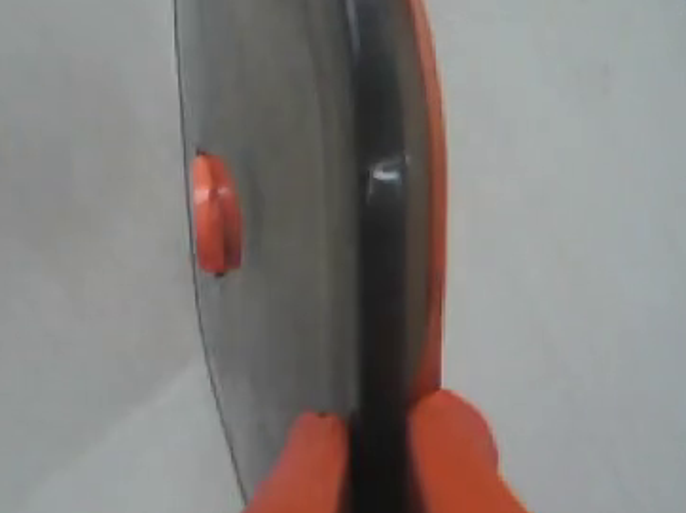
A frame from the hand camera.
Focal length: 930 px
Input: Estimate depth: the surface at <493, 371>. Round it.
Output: approx. 43 cm
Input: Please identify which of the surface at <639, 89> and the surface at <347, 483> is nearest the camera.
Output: the surface at <347, 483>
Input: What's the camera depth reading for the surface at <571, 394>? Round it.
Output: approx. 45 cm
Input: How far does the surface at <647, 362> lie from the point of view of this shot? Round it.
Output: approx. 49 cm
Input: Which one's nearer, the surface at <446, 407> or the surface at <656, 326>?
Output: the surface at <446, 407>
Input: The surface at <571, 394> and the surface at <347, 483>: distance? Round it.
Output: approx. 37 cm
